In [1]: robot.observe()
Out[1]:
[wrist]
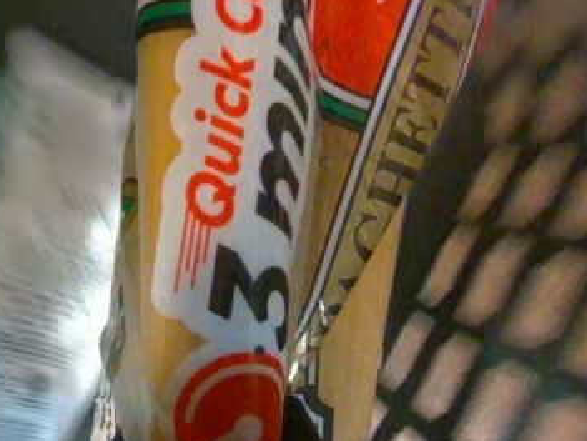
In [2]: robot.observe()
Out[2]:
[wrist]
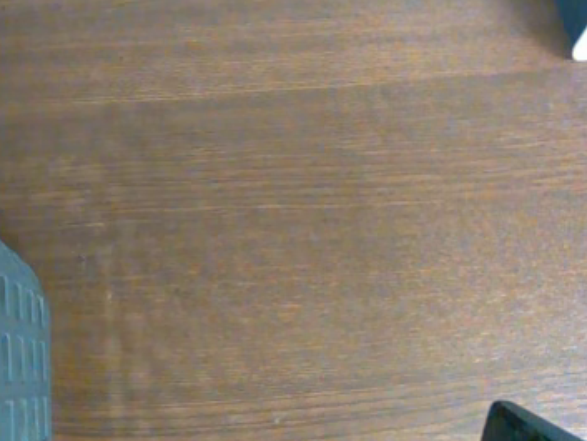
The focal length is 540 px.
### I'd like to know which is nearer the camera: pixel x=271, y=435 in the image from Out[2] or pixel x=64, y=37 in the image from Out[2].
Pixel x=271, y=435 in the image from Out[2].

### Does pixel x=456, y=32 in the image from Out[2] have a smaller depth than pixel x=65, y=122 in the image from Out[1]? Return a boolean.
False

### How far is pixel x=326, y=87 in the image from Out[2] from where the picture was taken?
Approximately 46.4 cm.

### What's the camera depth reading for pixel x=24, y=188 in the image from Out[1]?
Approximately 17.6 cm.

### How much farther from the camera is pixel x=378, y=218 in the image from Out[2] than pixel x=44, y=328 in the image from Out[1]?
25.7 cm.

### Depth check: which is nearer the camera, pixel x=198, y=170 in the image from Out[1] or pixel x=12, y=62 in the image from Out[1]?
Pixel x=198, y=170 in the image from Out[1].

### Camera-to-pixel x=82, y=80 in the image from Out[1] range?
Approximately 18.6 cm.

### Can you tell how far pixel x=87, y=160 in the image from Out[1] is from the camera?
Approximately 18.4 cm.

